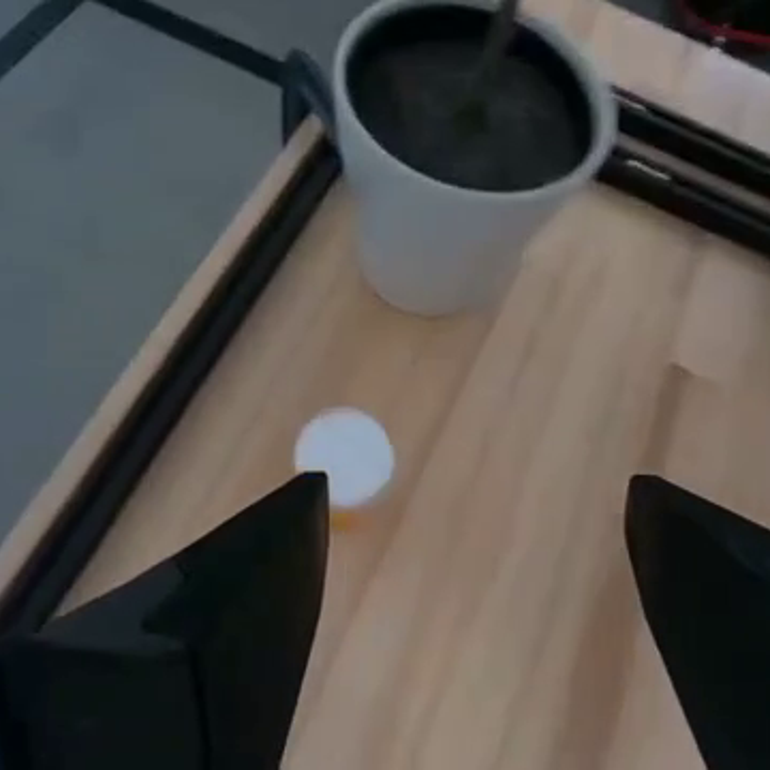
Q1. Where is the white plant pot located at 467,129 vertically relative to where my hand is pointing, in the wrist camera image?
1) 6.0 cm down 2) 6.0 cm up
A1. 2) 6.0 cm up

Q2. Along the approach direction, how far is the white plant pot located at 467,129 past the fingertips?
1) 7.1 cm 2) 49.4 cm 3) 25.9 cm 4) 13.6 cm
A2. 3) 25.9 cm

